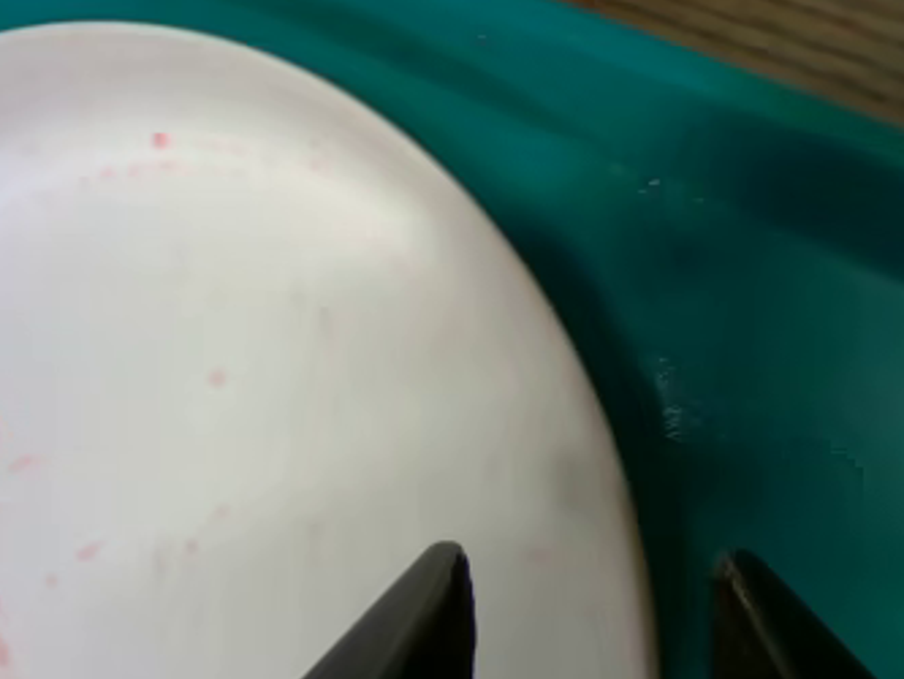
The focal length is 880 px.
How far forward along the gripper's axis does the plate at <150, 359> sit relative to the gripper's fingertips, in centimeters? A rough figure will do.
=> 6 centimeters
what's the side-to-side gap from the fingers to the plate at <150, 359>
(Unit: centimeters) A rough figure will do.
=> left by 7 centimeters
